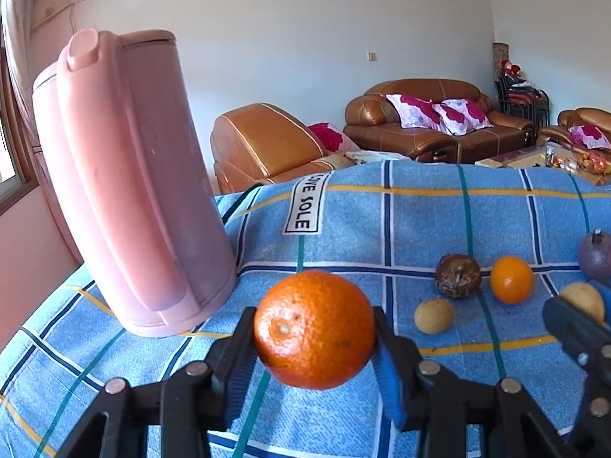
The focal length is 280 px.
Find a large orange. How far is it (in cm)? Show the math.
Position in the image: (315, 328)
Opposite edges: (253, 330), (375, 330)
Span in the image = 375 - 253 = 122 px
Real span: about 4.3 cm
Depth = focal length * real span / span in the image = 280 * 4.3 / 122 = 9.9 cm
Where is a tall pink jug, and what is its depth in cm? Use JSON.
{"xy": [129, 176], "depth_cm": 10.2}
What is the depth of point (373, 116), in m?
2.17
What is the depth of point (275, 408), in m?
0.15
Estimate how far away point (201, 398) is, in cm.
6.6
